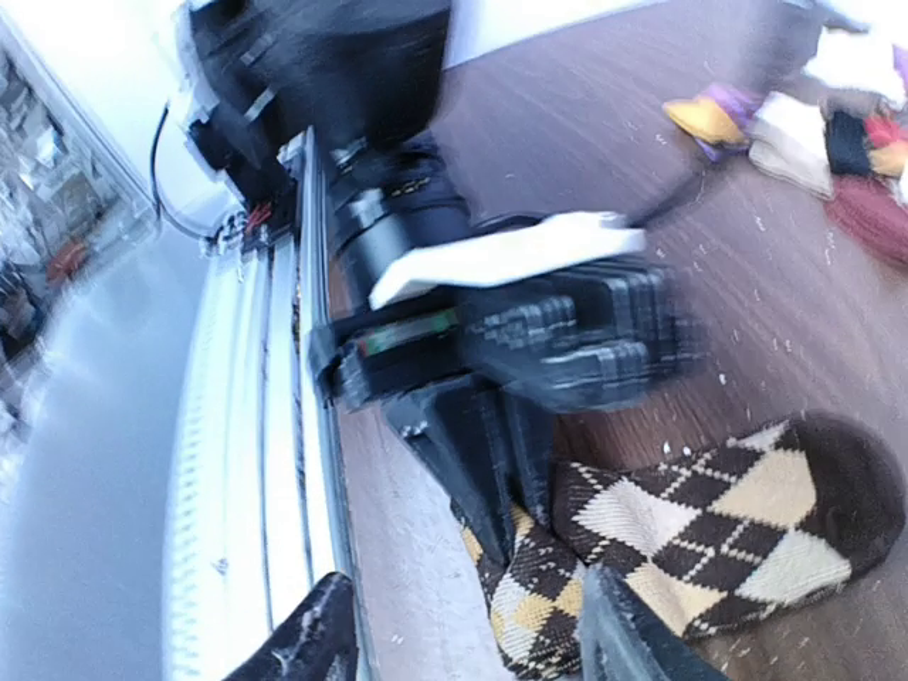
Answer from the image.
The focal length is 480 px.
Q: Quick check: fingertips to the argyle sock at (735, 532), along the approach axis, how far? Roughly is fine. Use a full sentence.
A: In the pointing direction, the distance still to close between the jaws and the argyle sock at (735, 532) is 0.05 metres.
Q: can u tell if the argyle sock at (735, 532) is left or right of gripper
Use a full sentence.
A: The lateral correction needed for the argyle sock at (735, 532) is to the right.
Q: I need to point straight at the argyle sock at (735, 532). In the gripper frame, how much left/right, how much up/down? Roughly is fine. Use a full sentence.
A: Aligning the claw with the argyle sock at (735, 532) in the gripper's frame takes 0.10 metres right and 0.04 metres down.
